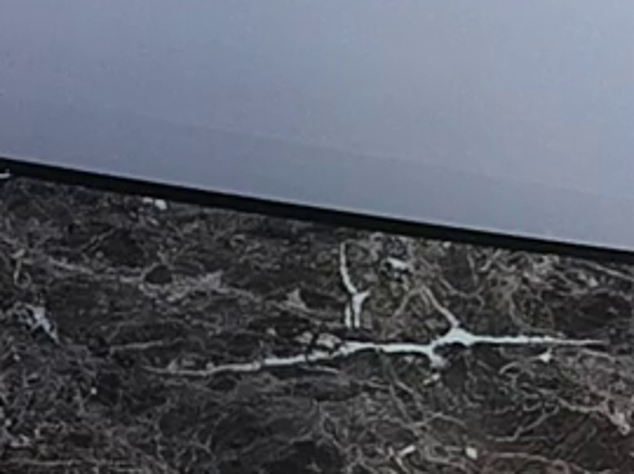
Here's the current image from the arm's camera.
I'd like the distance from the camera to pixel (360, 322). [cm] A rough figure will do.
49 cm.

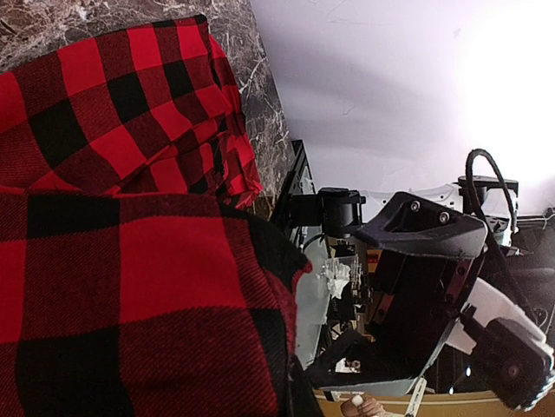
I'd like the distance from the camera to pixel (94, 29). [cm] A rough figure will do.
18 cm.

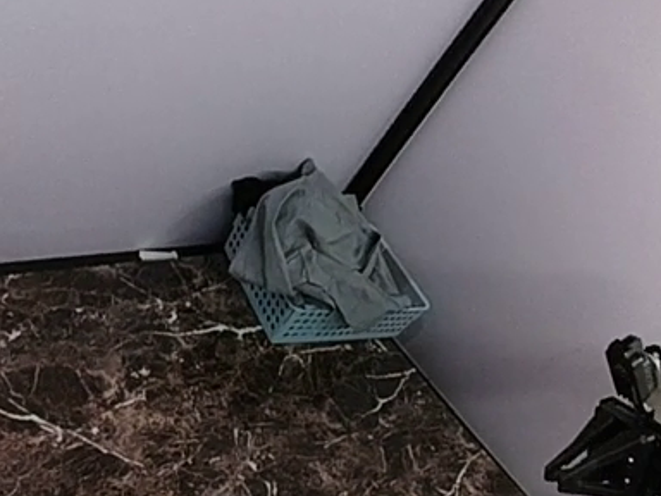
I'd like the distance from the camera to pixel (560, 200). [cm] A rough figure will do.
86 cm.

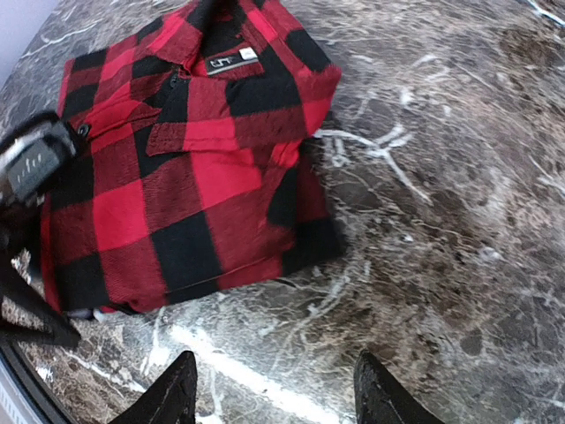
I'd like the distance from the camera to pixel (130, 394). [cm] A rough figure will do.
19 cm.

